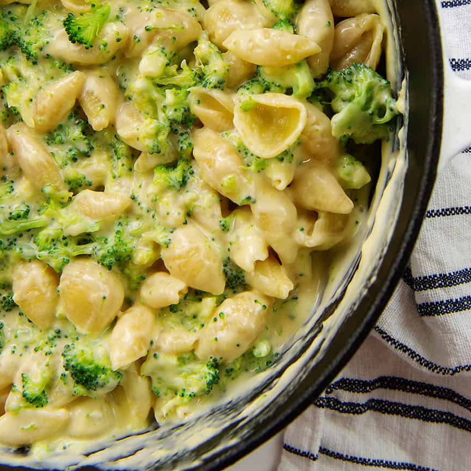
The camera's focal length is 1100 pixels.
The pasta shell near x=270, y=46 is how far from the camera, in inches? Approximately 13.4 inches.
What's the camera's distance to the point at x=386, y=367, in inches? Approximately 16.0 inches.
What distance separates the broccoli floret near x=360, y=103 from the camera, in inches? Approximately 13.4 inches.
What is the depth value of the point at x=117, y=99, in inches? Approximately 14.3 inches.
